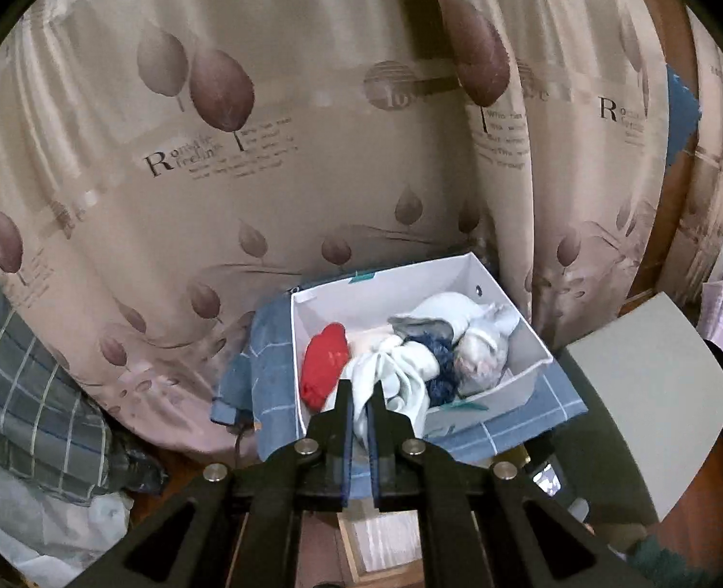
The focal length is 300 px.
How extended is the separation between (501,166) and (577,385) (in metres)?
0.39

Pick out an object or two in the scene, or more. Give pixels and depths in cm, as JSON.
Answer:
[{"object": "white box", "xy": [532, 344], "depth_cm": 32.3}]

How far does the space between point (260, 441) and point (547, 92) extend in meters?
0.69

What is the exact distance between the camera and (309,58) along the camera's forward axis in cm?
29.8

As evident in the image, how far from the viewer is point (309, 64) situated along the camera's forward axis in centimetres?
30.4

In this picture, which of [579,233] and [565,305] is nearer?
[579,233]

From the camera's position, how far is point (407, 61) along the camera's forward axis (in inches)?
12.21

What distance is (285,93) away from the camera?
0.33 meters

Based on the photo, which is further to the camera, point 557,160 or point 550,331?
point 550,331

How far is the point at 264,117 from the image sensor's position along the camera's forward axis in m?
0.35

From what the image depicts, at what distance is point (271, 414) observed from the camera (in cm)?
39.5

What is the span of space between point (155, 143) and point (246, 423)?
1.923 ft

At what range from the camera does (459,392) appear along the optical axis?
12.36 inches

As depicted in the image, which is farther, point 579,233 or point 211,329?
point 211,329

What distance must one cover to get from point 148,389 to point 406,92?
30.56 inches

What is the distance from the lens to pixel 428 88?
13.54 inches

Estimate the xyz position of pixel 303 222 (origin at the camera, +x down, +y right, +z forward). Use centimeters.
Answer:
(-12.6, -10.2, 50.9)

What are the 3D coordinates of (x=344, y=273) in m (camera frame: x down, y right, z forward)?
(-0.044, -0.036, 0.624)
